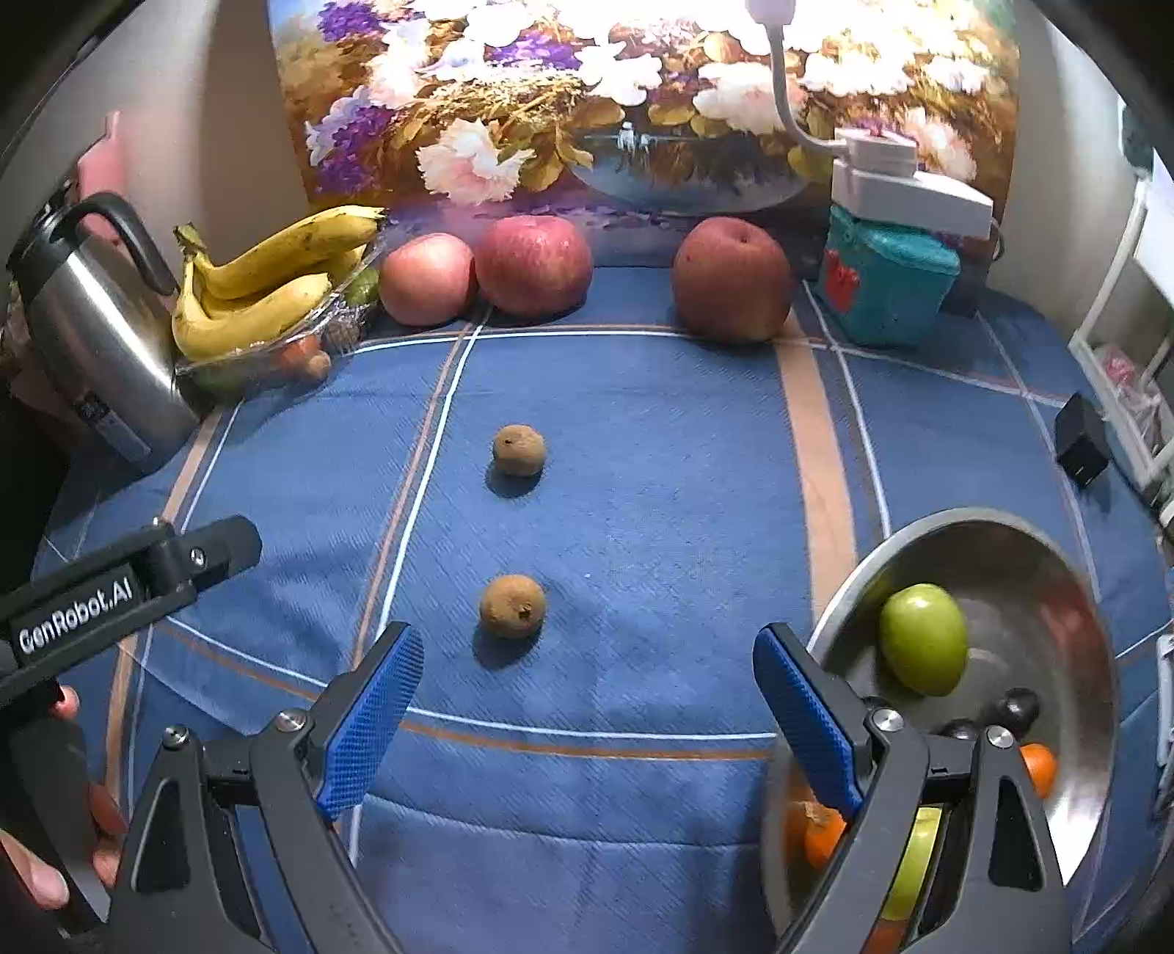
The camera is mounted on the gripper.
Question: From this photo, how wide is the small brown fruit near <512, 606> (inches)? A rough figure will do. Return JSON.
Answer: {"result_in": 1}

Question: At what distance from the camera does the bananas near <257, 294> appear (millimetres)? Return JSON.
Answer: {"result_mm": 260}

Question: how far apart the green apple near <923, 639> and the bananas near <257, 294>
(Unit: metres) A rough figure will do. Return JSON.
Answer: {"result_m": 0.47}

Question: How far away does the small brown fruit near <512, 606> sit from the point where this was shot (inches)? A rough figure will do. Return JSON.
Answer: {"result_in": 7}

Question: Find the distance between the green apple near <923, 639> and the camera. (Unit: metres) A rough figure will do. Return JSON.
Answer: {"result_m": 0.13}

